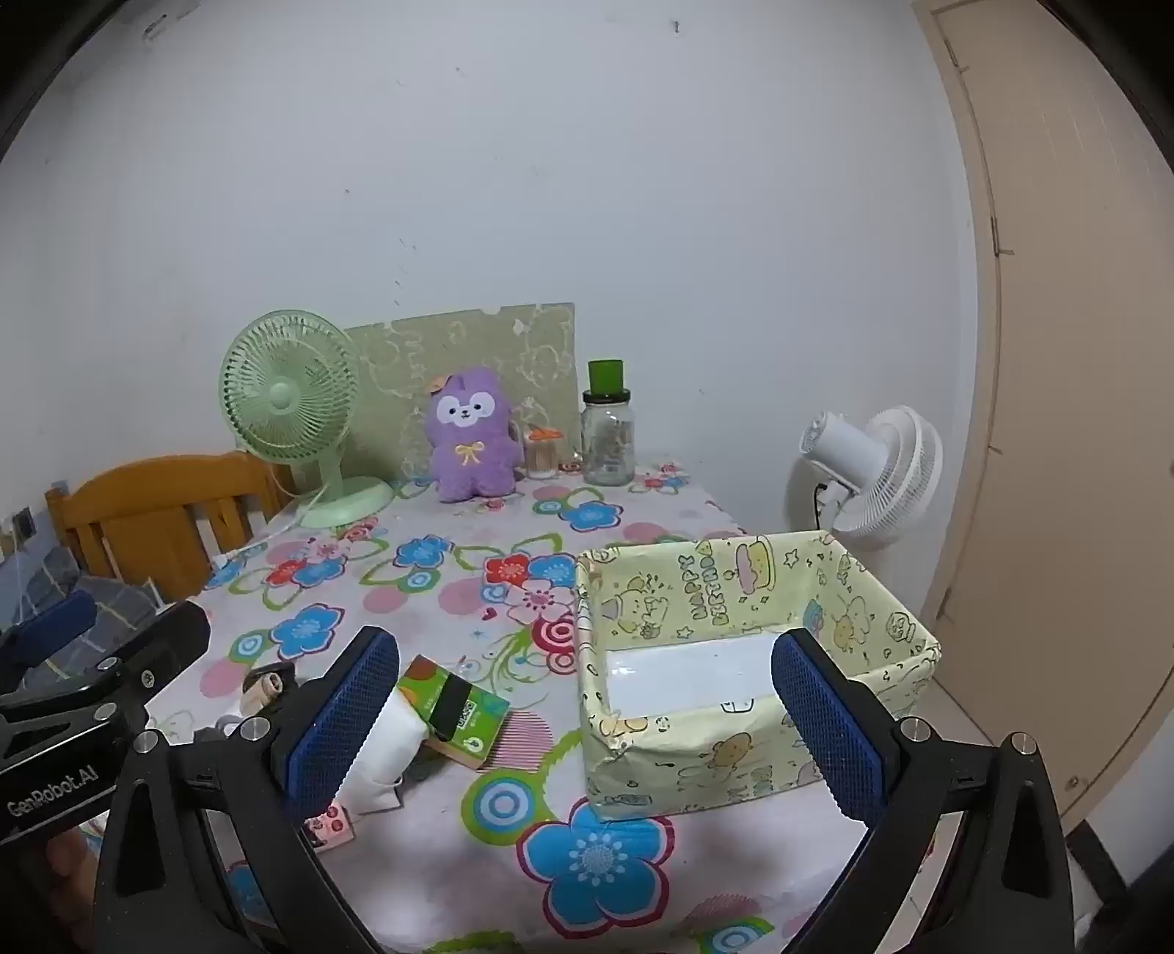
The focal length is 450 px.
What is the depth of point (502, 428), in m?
0.681
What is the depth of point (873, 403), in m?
0.845
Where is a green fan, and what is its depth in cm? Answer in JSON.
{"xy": [291, 369], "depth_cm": 47.8}
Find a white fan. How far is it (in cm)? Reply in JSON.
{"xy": [882, 472], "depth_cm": 67.5}
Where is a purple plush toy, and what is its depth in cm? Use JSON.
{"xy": [467, 425], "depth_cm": 65.3}
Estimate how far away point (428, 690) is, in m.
0.259
